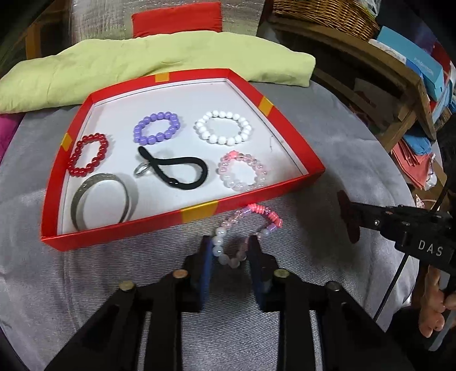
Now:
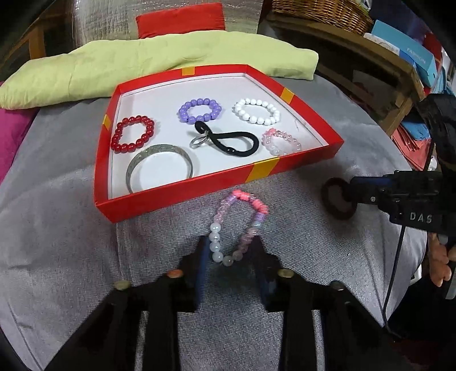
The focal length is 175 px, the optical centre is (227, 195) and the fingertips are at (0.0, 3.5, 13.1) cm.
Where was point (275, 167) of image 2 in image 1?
[219, 207]
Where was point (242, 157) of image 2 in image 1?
[187, 189]
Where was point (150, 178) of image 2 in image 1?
[92, 211]
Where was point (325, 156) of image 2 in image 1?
[295, 189]
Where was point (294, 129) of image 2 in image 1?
[266, 150]
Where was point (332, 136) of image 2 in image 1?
[311, 161]
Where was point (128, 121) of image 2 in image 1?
[88, 139]
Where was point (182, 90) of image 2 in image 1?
[153, 99]
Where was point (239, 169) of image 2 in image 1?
[166, 215]
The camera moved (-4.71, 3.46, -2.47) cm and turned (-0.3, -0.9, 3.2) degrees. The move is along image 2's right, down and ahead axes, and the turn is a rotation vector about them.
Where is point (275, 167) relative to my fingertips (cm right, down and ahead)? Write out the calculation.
In image 1: (219, 207)
Lens distortion: small
Without the rotation = (219, 207) rotated by (0.3, 0.9, -3.2) degrees = (222, 206)
Parallax in x = 222 - 275 = -53 px
Pixels from centre = 222 - 227 = -5 px
Depth = (focal length * move right - pixels from centre * move ahead) / parallax = (175 * (-4.71) - (-5) * (-2.47)) / (-53) = (-824.25 - 12.35) / (-53) = -836.6 / (-53) = 15.8 cm
Right of the camera ≈ 4.5 cm
Down from the camera ≈ -2.6 cm
Offset = (right, down, depth) - fingertips = (4.5, -2.6, 15.8) - (0.0, 3.5, 13.1) = (4.5, -6.1, 2.7) cm
If I closed now, would that point be between the fingertips? no
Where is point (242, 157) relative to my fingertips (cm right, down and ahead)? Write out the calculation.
In image 1: (187, 189)
Lens distortion: small
Without the rotation = (187, 189) rotated by (0.3, 0.9, -3.2) degrees = (190, 190)
Parallax in x = 190 - 242 = -52 px
Pixels from centre = 190 - 227 = -37 px
Depth = (focal length * move right - pixels from centre * move ahead) / parallax = (175 * (-4.71) - (-37) * (-2.47)) / (-52) = (-824.25 - 91.39) / (-52) = -915.64 / (-52) = 17.6 cm
Right of the camera = (x - centre x) * depth / focal length = (242 - 227) * 17.6 / 175 = 1.5 cm
Down from the camera = (y - centre y) * depth / focal length = (157 - 195) * 17.6 / 175 = -3.8 cm
Offset = (right, down, depth) - fingertips = (1.5, -3.8, 17.6) - (0.0, 3.5, 13.1) = (1.5, -7.3, 4.5) cm
If I closed now, would that point be between the fingertips? no
